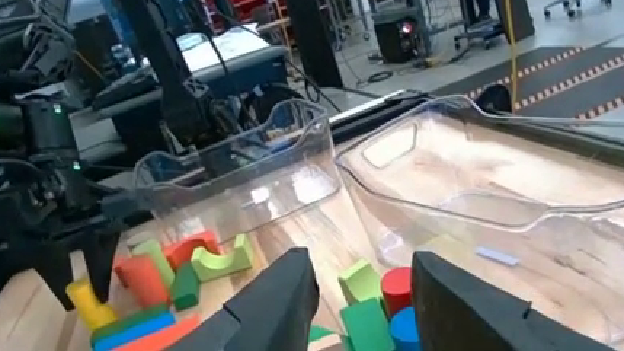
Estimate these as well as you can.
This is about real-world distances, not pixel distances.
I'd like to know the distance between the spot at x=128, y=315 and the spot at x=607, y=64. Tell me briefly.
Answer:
About 381.2 cm apart.
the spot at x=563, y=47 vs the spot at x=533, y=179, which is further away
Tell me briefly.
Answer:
The spot at x=563, y=47, I'd say.
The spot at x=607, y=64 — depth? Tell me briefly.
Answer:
335.8 cm, roughly.
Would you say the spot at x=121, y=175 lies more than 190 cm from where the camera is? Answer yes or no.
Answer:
no
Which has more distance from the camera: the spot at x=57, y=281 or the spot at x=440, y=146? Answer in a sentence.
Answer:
The spot at x=440, y=146 is farther.
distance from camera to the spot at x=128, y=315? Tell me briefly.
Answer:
Roughly 49.9 cm.
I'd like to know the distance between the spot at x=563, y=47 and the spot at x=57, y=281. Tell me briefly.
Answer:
roughly 442.5 cm
